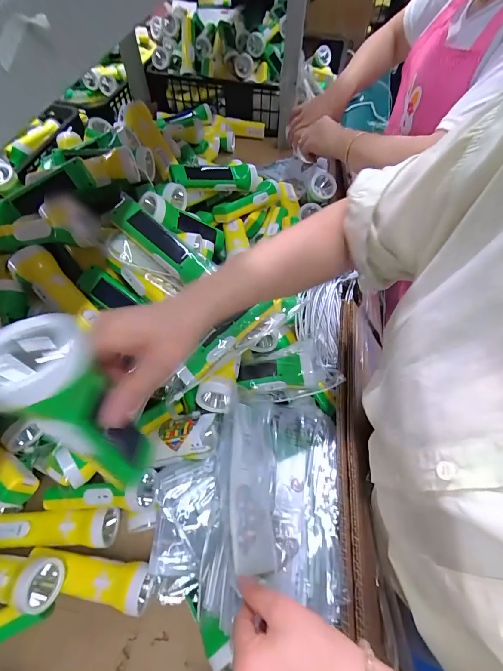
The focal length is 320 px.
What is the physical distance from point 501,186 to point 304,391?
1.035 feet

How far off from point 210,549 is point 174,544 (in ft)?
0.188

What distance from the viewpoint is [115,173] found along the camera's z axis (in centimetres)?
48.4

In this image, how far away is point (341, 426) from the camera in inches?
16.51

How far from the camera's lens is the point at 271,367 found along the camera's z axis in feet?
1.471

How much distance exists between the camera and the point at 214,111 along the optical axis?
926mm

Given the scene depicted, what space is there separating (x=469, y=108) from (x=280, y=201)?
36.1cm

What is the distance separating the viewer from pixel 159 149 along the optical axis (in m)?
0.588

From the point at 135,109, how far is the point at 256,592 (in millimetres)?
717

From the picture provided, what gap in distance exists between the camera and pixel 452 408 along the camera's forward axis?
0.697 ft

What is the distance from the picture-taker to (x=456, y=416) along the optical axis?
20.8 cm

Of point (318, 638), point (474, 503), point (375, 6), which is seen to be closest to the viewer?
point (474, 503)

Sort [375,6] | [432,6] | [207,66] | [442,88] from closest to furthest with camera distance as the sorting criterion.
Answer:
[442,88] < [432,6] < [207,66] < [375,6]

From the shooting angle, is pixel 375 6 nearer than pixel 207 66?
No

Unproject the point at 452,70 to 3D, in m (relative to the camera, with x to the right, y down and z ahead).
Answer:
(0.300, -0.395, 0.475)

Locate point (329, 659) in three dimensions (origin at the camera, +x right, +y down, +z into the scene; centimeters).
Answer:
(5.2, 21.7, 21.3)

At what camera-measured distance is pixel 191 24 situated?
849 millimetres

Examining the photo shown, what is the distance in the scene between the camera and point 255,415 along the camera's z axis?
402mm

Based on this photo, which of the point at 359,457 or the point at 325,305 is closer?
the point at 359,457

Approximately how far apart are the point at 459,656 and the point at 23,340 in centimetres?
37.9

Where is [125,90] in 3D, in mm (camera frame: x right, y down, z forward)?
(-339, -656, 853)

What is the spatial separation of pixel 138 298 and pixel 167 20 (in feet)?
2.875

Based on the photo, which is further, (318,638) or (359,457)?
(359,457)
